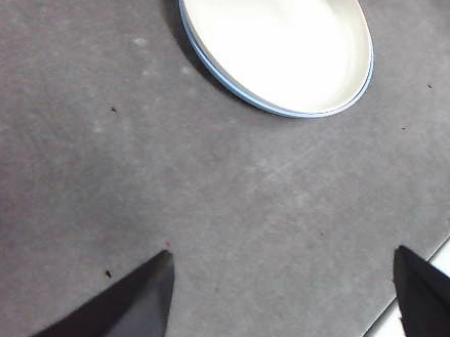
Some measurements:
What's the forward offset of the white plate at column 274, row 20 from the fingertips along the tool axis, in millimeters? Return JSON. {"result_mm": 372}
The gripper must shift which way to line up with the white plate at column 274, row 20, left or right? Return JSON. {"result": "left"}
